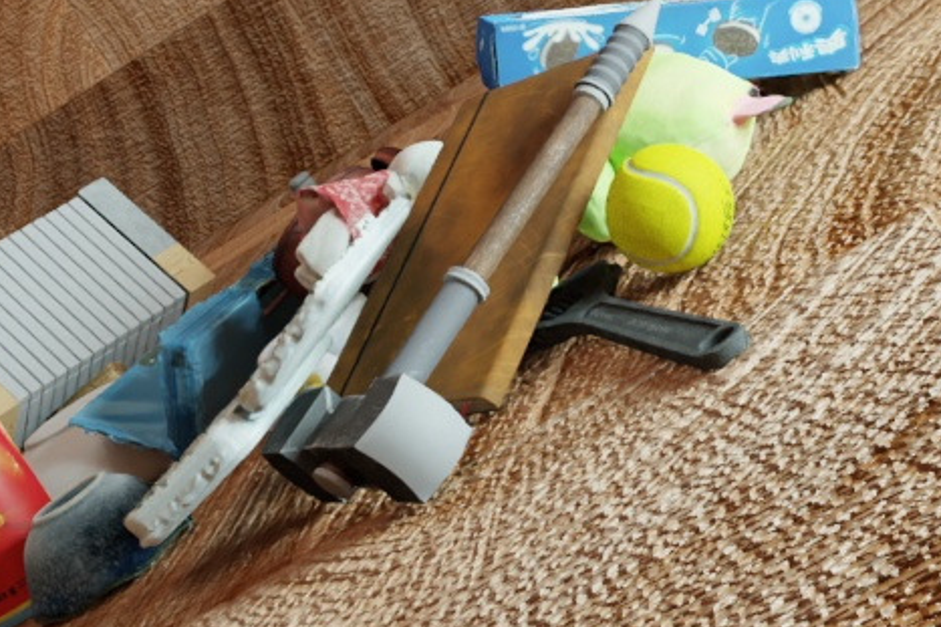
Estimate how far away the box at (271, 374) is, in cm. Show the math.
Edges: (410, 208), (138, 543)
Actual span: about 23.4 cm
Span in the image = sqrt((410 - 138)^2 + (543 - 208)^2) = 432 px
Focal length: about 1850 px
Depth = focal length * actual span / span in the image = 1850 * 23.4 / 432 = 100.2 cm
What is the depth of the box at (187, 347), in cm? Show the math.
Edges: (87, 430), (273, 255)
Actual span: about 18.5 cm
Span in the image = sqrt((273 - 87)^2 + (430 - 255)^2) = 255 px
Depth = focal length * actual span / span in the image = 1850 * 18.5 / 255 = 134.2 cm
